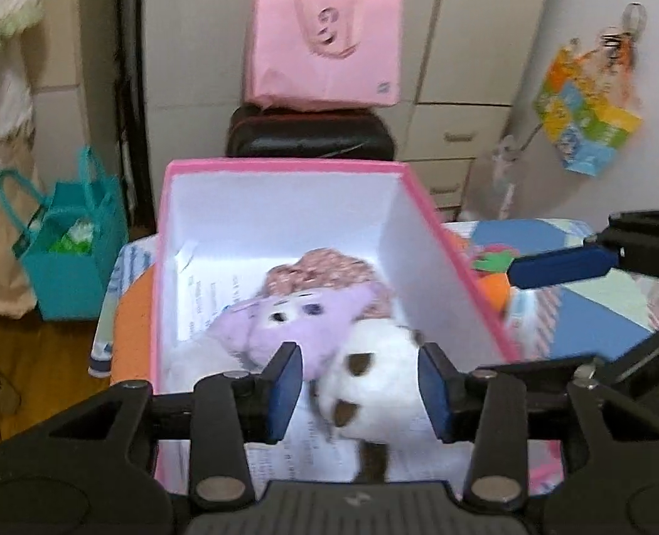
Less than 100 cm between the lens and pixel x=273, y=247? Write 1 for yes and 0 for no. 1
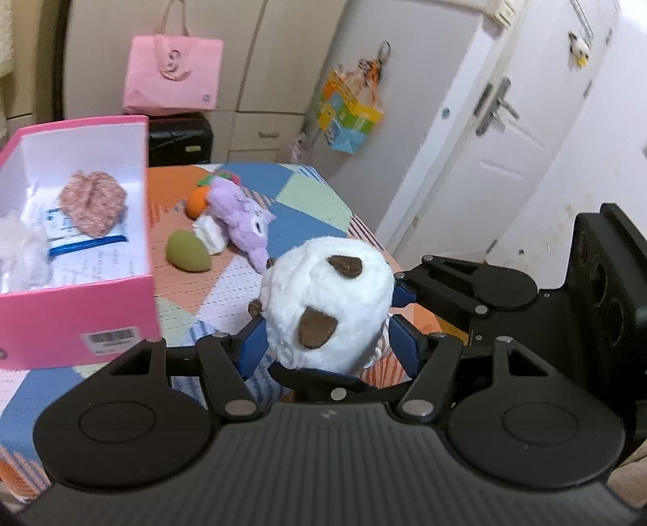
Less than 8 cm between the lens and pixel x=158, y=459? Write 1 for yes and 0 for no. 1
